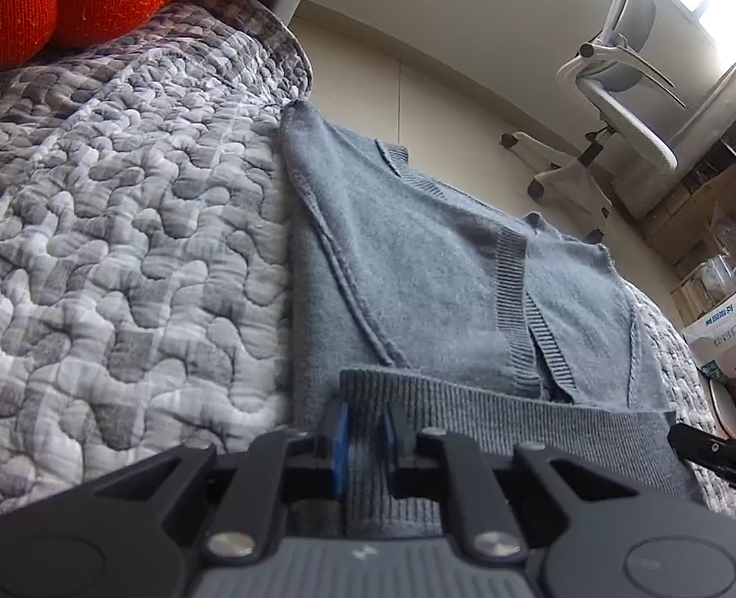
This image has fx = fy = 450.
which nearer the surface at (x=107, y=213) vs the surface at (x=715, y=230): surface at (x=107, y=213)
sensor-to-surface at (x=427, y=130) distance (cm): 142.0
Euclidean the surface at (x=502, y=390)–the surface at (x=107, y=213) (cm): 19.7
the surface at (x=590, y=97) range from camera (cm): 129.8
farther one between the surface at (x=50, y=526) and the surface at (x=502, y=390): surface at (x=502, y=390)
